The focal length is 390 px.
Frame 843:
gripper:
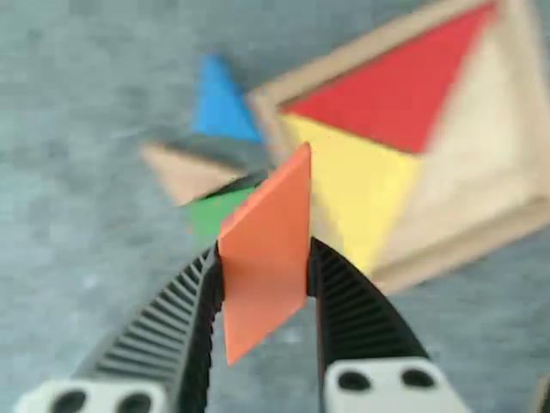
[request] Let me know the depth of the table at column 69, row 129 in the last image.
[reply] approximately 17.7 cm
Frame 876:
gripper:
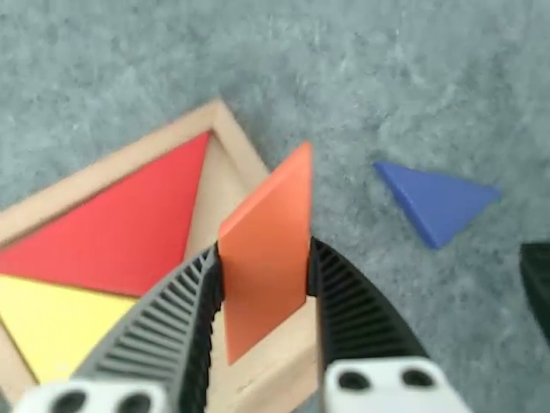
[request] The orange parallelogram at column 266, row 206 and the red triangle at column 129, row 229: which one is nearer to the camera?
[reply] the orange parallelogram
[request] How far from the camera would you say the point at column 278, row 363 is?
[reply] approximately 15.1 cm
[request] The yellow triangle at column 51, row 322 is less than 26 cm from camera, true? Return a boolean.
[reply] true
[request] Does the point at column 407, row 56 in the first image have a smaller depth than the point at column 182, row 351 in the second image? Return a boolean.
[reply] false
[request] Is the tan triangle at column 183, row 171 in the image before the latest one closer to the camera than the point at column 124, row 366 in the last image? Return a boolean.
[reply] false
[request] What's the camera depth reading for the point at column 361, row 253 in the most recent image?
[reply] approximately 17.5 cm
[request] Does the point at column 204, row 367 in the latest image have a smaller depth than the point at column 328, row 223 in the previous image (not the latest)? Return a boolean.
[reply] true
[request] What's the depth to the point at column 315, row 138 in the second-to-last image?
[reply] approximately 17.1 cm
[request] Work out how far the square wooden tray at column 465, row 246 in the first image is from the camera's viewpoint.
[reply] approximately 18.6 cm
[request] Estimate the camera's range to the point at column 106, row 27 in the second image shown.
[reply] approximately 16.5 cm
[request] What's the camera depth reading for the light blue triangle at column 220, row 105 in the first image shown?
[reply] approximately 17.0 cm
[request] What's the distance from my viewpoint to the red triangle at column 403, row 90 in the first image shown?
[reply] approximately 16.6 cm
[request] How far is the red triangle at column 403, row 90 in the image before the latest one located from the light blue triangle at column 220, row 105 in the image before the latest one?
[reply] approximately 7.8 cm
